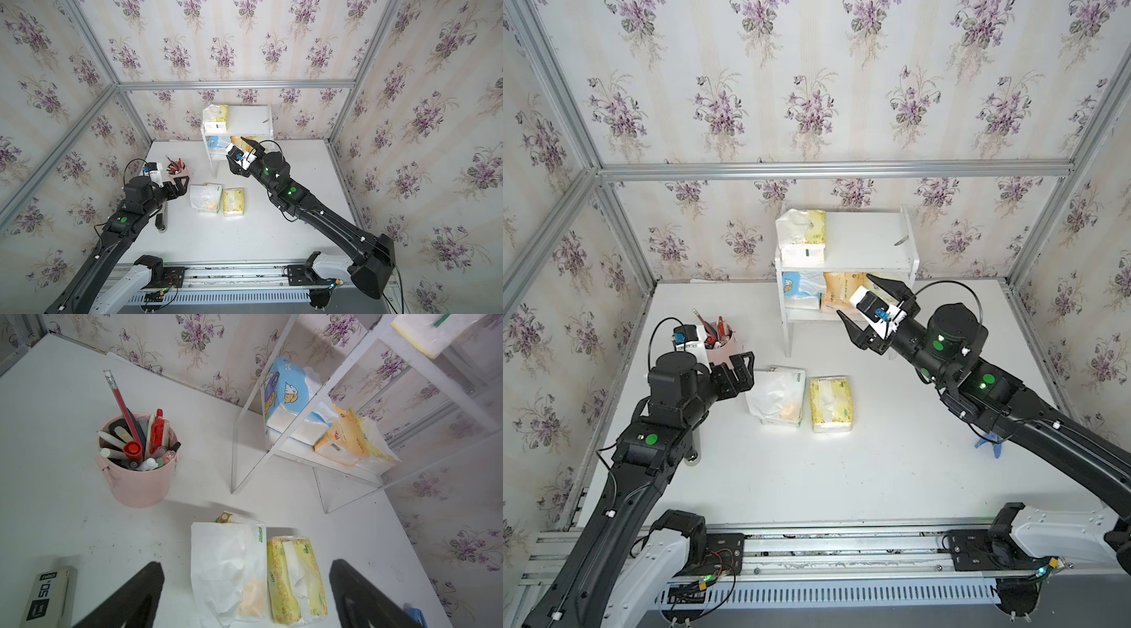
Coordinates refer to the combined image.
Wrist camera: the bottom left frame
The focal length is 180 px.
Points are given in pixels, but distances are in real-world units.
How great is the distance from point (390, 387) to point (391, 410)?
113mm

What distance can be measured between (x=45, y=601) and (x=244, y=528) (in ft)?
0.796

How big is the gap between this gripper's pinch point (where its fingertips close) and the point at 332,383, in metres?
0.181

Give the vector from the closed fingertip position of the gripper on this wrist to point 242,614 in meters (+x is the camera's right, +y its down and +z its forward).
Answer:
(-0.007, 0.143, 0.155)

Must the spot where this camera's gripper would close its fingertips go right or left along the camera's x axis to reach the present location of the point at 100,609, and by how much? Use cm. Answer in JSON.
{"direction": "left", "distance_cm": 5.2}

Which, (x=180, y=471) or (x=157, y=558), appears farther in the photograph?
(x=180, y=471)

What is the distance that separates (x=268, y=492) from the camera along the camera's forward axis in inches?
17.44

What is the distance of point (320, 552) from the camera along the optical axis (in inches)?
16.73

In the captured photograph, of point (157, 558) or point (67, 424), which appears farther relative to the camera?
point (67, 424)

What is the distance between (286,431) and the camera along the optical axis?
0.240 m

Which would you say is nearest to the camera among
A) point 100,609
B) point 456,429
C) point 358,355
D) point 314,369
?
point 100,609

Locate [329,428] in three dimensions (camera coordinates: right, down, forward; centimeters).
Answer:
(14.5, -6.6, 31.4)

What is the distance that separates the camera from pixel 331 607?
0.368 m

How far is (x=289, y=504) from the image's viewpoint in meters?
0.454

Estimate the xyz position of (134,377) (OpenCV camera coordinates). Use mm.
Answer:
(-279, -211, 432)

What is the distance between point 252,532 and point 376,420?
0.696m

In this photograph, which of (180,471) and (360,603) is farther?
(180,471)

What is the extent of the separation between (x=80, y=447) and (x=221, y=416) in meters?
0.313

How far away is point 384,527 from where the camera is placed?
59.9 cm

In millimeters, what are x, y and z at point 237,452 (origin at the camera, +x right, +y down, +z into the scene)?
(-29, -41, 463)

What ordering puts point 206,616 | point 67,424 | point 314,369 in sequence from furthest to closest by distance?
point 314,369, point 67,424, point 206,616

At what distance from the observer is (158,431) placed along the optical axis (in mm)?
244

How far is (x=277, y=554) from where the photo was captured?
32.3 cm

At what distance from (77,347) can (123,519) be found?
1.317 feet

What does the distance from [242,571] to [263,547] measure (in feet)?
0.182

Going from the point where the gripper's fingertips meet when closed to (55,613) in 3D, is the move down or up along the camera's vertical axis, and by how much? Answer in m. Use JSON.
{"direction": "down", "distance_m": 0.094}

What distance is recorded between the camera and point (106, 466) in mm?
212
